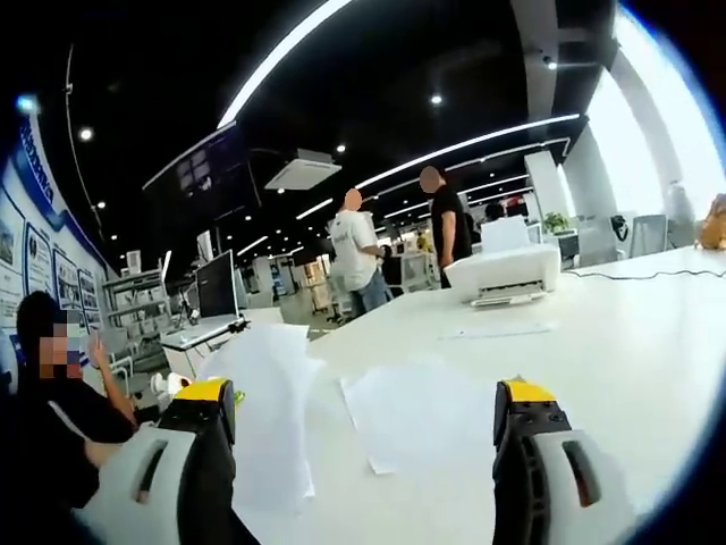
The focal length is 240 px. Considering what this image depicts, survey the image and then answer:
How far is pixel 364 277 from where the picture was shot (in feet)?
6.622

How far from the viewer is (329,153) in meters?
3.399

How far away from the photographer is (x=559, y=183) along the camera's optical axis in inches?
147.37

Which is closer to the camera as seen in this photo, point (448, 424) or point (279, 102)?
point (448, 424)

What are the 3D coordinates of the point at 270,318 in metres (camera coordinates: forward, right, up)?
(2.046, -0.851, -0.389)

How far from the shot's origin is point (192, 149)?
64.1cm

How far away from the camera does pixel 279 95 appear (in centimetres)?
190.7

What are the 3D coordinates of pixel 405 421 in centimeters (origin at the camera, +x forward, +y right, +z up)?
(29.4, 6.0, -20.9)

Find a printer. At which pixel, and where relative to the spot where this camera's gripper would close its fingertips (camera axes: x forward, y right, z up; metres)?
(505, 270), offset (0.580, 0.467, 0.072)

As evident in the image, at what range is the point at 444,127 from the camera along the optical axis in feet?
10.352

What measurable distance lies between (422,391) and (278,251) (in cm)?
536.5

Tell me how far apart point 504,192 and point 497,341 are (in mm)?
6027

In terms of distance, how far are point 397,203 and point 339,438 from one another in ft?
18.742

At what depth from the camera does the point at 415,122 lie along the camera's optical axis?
2.957 meters

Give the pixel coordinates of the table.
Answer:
[613, 341]

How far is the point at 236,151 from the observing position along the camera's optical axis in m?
0.662

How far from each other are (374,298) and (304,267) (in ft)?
11.408

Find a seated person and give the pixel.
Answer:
[51, 397]

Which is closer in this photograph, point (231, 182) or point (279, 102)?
point (231, 182)
